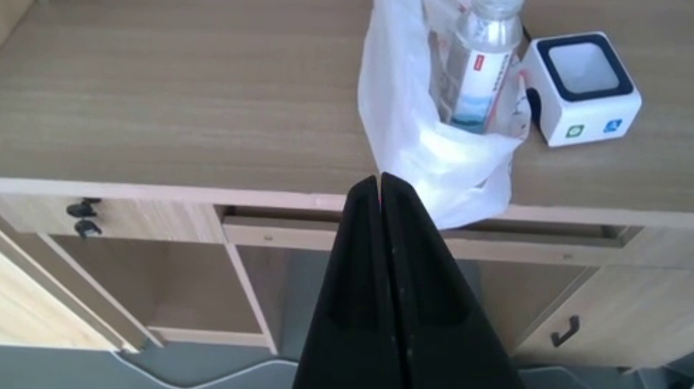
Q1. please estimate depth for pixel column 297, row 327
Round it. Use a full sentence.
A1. Pixel column 297, row 327 lies at roughly 45 inches from the camera.

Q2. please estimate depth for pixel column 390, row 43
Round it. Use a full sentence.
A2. Pixel column 390, row 43 lies at roughly 17 inches from the camera.

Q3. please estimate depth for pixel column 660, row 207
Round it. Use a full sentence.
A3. Pixel column 660, row 207 lies at roughly 20 inches from the camera.

